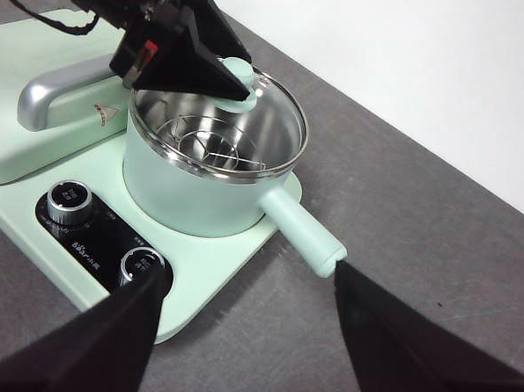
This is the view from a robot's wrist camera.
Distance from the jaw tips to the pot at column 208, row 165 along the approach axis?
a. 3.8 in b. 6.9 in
b
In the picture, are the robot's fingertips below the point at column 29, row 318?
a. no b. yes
a
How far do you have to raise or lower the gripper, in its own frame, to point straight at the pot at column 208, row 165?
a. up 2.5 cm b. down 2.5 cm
b
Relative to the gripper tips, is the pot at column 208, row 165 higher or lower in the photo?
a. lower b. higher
b
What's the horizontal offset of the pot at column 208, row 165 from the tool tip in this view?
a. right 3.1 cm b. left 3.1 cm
b
